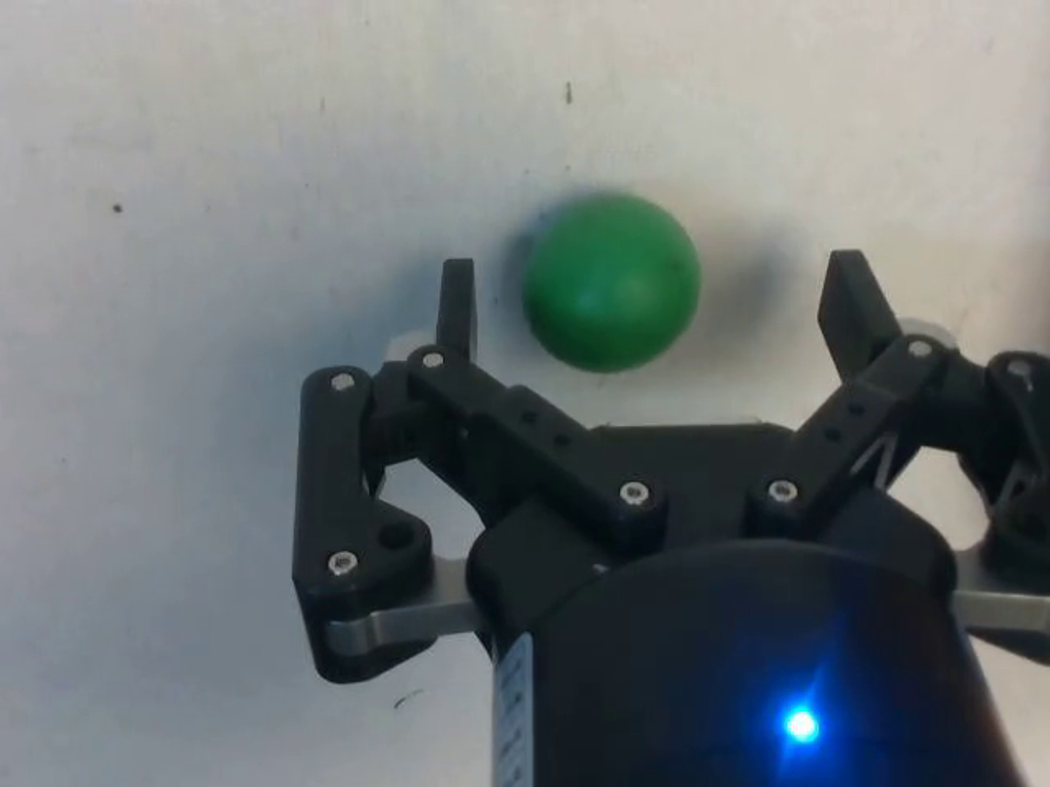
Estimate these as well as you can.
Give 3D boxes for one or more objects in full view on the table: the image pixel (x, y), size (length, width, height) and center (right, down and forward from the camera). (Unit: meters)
- green ball: [614, 281]; [0.040, 0.032, 0.040]; [0.020, -0.030, 0.238] m

